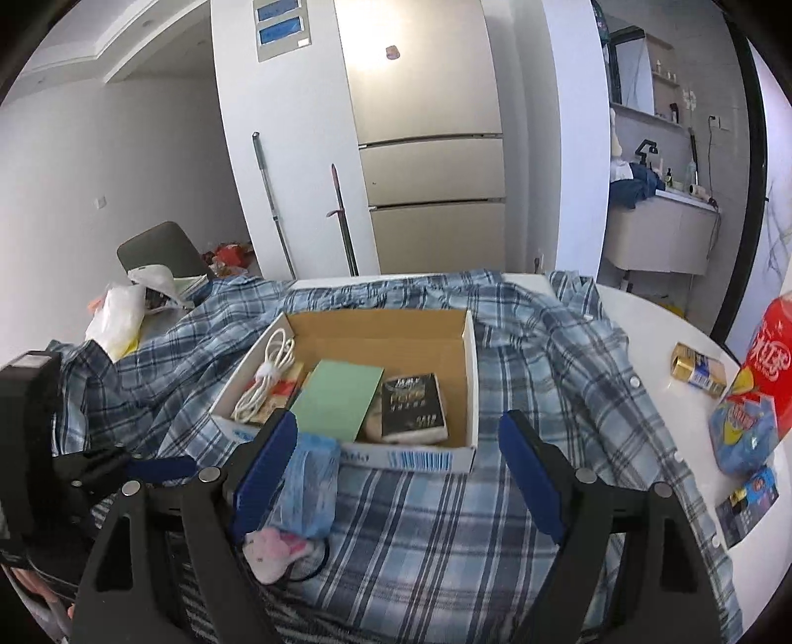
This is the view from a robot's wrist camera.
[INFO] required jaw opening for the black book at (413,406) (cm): 5
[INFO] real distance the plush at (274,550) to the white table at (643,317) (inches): 21
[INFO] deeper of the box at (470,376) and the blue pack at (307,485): box
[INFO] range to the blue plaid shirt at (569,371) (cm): 26
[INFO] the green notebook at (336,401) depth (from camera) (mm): 270
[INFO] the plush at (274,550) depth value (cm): 16
